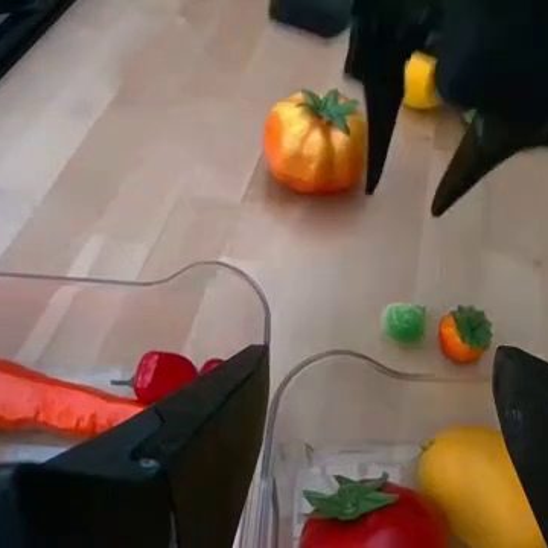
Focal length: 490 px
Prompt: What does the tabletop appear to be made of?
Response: Light-coloured wood

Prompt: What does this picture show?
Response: Black robot grippers are over a light wooden surface with toy fruits and vegetables, some of them in clear containers.

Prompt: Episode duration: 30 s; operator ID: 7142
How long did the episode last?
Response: 30 seconds

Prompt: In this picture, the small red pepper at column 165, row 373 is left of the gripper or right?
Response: left

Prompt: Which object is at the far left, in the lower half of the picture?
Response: It is an orange carrot, probably a toy one.

